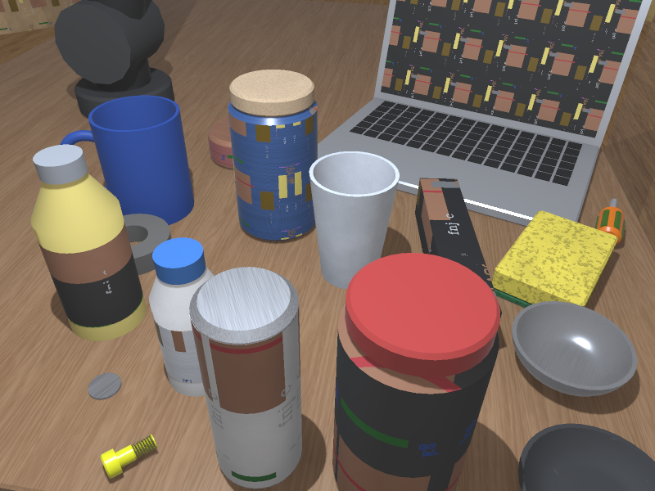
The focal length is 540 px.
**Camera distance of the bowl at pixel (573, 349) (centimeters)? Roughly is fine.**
41 centimetres

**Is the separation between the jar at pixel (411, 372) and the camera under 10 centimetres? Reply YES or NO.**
NO

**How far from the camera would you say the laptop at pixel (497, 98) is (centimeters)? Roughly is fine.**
70 centimetres

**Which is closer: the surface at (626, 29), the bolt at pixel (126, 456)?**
The bolt at pixel (126, 456)

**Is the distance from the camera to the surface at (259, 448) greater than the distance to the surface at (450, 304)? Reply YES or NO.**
YES

